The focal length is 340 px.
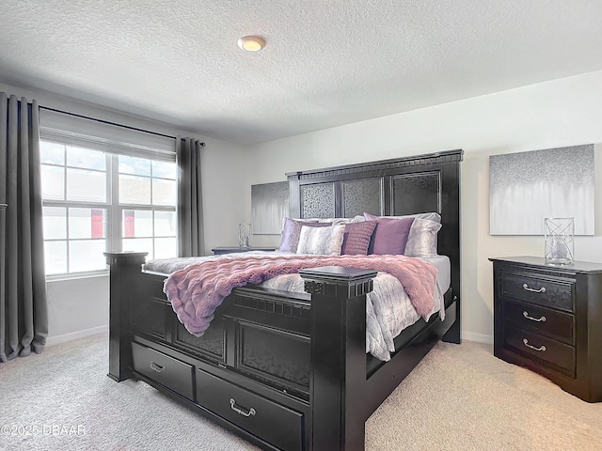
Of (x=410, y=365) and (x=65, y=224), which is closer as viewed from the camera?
(x=410, y=365)

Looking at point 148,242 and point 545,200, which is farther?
point 148,242

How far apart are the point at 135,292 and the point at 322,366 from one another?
168cm

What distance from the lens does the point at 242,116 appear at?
390 cm

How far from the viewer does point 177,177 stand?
4.29 meters

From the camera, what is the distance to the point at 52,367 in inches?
104

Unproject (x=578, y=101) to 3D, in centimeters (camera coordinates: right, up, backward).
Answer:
(228, 102, -278)

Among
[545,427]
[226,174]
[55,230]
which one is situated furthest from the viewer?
[226,174]

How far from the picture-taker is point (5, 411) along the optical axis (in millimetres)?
1995

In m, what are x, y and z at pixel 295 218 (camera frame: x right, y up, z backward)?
(-0.07, 0.09, -4.34)

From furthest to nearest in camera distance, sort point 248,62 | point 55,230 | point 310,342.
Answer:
1. point 55,230
2. point 248,62
3. point 310,342

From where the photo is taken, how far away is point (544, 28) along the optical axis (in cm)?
212

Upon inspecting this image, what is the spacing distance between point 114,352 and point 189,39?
2.23 m

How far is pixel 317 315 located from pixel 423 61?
218 centimetres

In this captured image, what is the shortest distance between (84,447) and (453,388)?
215cm

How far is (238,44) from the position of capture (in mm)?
2338

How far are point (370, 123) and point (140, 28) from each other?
2.60m

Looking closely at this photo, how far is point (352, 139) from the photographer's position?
414 centimetres

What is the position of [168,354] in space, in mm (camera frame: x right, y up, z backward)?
(-822, -804, -2105)

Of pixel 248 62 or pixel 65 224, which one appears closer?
pixel 248 62

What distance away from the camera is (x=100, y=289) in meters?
3.62

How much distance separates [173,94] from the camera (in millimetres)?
3211

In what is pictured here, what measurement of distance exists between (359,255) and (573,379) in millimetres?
1621
